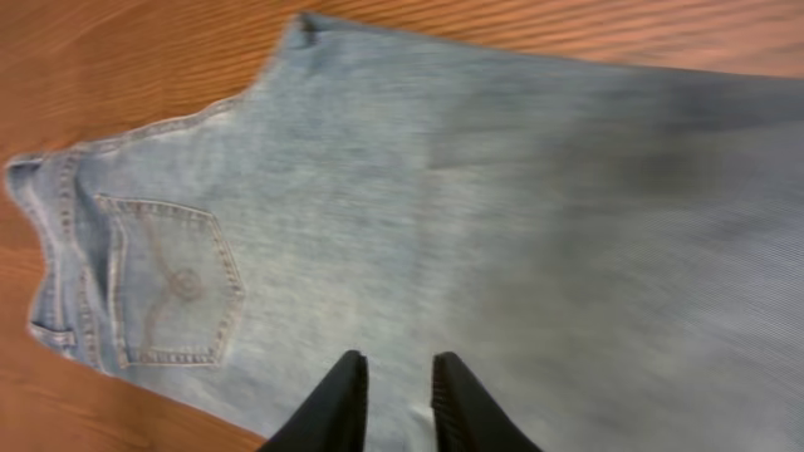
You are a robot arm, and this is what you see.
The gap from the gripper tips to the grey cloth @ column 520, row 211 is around 0.120 meters.
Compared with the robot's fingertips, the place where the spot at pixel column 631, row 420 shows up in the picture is lower.
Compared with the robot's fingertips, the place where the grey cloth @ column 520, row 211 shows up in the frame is higher.
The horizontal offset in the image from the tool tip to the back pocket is 0.184 meters left.
